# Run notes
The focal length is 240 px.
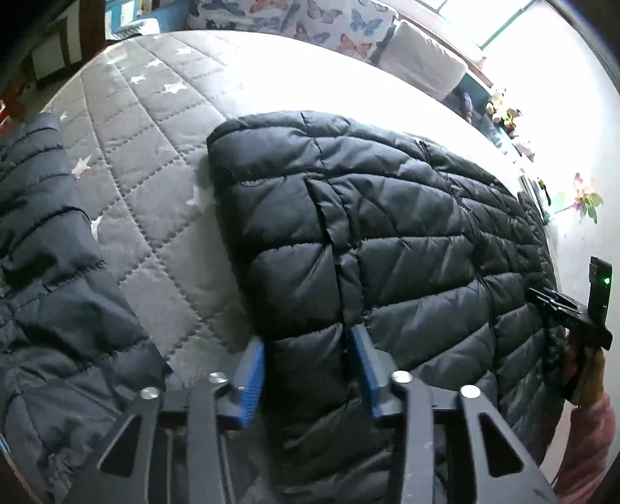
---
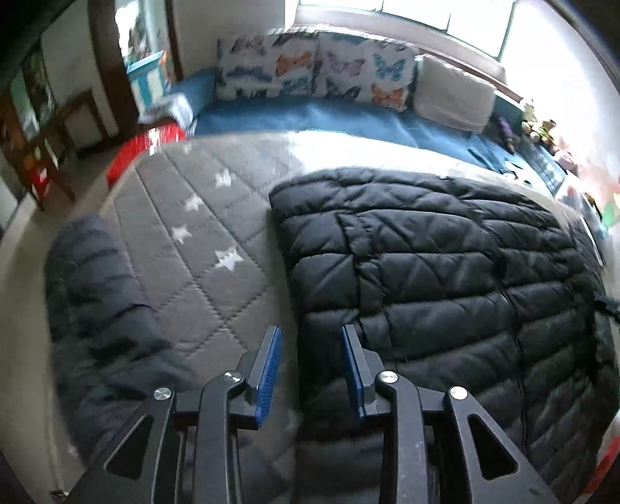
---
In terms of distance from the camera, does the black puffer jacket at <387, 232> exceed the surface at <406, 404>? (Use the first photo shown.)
yes
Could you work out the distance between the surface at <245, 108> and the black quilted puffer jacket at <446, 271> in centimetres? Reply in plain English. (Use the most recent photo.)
In the real scene, the surface at <245, 108> and the black quilted puffer jacket at <446, 271> are separated by 132.4 centimetres, point to point.
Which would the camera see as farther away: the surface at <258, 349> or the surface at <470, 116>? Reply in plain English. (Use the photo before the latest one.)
When the surface at <258, 349> and the surface at <470, 116> are compared by camera distance, the farther is the surface at <470, 116>.
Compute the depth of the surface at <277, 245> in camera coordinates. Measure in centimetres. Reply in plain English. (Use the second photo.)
The camera sees the surface at <277, 245> at a depth of 22.1 centimetres.
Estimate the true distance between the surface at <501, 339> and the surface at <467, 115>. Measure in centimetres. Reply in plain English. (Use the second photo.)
As the crow flies, the surface at <501, 339> to the surface at <467, 115> is 174.1 centimetres.
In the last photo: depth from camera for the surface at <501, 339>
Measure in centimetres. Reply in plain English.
The surface at <501, 339> lies at roughly 14.2 centimetres from the camera.
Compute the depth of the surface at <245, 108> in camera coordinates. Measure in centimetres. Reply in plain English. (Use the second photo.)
The surface at <245, 108> has a depth from the camera of 104.8 centimetres.
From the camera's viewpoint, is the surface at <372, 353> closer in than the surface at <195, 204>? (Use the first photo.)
yes
